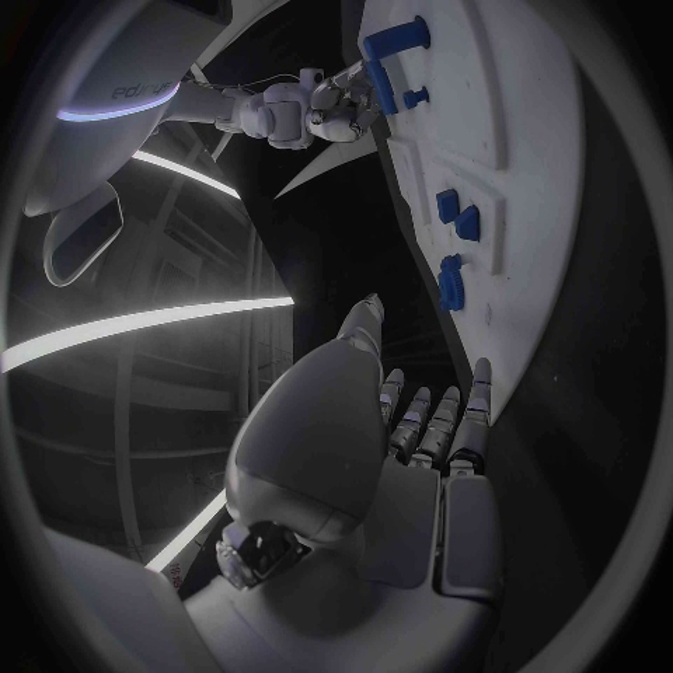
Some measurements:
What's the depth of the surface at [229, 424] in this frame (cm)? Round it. about 227 centimetres
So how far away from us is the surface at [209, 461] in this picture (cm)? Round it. about 201 centimetres
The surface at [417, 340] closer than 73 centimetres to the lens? no
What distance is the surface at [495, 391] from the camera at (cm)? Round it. about 16 centimetres
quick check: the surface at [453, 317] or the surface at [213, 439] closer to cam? the surface at [453, 317]
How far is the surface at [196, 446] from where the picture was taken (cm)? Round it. about 180 centimetres
